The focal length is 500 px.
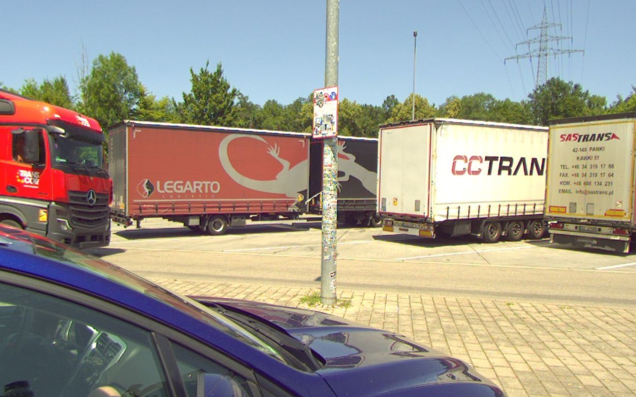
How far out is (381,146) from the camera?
58.9 ft

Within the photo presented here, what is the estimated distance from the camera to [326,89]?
6526 mm

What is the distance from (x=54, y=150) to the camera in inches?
496

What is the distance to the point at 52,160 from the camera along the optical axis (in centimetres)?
1123

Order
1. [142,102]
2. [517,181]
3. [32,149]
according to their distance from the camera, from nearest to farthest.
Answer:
[32,149], [517,181], [142,102]

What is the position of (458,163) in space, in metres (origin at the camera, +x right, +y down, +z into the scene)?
(4.56, -1.11, 17.10)

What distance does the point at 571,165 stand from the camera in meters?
16.6

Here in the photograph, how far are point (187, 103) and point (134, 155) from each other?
2900 cm

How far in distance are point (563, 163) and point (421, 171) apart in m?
4.44

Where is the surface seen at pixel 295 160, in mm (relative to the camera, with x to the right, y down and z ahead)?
(-1003, -1544, 20951)

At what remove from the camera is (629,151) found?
1523cm

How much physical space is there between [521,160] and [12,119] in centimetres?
1655

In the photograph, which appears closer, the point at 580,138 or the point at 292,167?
the point at 580,138

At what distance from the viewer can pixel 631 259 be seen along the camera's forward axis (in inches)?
563

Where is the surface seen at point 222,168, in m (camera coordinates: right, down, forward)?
(-3.72, -1.13, 18.89)

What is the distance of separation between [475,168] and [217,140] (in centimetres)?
923

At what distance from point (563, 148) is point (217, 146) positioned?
38.5ft

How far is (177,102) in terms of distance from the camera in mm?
44712

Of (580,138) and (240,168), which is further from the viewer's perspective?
(240,168)

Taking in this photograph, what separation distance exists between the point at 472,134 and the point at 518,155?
2543mm

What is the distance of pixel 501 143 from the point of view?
18.3 meters

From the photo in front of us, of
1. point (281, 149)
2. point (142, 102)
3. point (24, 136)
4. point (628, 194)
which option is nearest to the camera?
point (24, 136)
